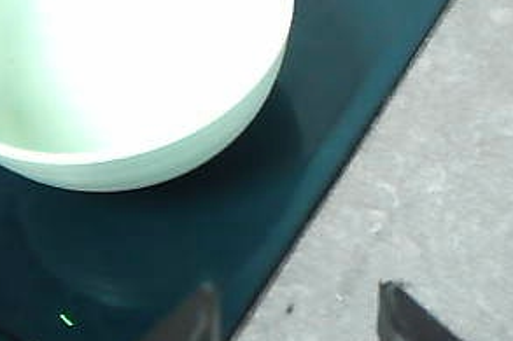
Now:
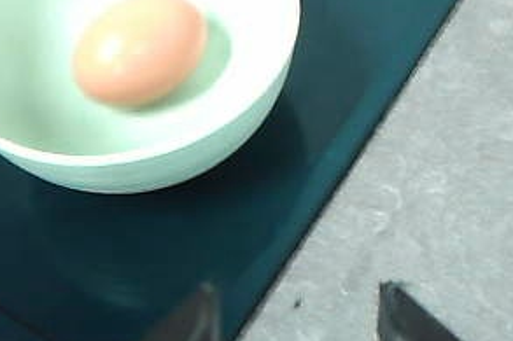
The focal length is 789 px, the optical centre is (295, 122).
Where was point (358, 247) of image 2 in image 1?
[353, 248]
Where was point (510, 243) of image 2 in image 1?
[512, 244]
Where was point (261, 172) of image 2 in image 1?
[252, 170]
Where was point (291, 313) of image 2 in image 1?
[283, 320]
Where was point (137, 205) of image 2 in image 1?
[122, 205]
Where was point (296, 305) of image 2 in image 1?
[289, 310]
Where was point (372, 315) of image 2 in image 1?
[369, 320]
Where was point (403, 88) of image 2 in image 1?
[401, 80]
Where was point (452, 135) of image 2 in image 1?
[452, 130]
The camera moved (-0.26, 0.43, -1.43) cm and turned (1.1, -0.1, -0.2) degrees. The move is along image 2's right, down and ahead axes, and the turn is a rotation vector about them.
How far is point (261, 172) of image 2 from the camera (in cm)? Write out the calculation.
Match in image 1: (252, 170)
Lens distortion: small
With the camera's turn undone = (252, 170) rotated by (-1.1, 0.1, 0.2) degrees = (253, 185)
Parallax in y = 185 − 172 = 13 px
Pixels from centre = 185 − 122 = 63 px
Depth = (focal length × move down − pixels from centre × move ahead) / parallax = (789 × 0.43 − 63 × (-1.43)) / 13 = (339.27 − (-90.09)) / 13 = 429.36 / 13 = 33.0 cm
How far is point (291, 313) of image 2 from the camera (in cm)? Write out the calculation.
Match in image 1: (283, 320)
Lens distortion: small
With the camera's turn undone = (283, 320) rotated by (-1.1, 0.1, 0.2) degrees = (284, 336)
Parallax in y = 336 − 313 = 23 px
Pixels from centre = 336 − 122 = 214 px
Depth = (focal length × move down − pixels from centre × move ahead) / parallax = (789 × 0.43 − 214 × (-1.43)) / 23 = (339.27 − (-306.02)) / 23 = 645.29 / 23 = 28.1 cm
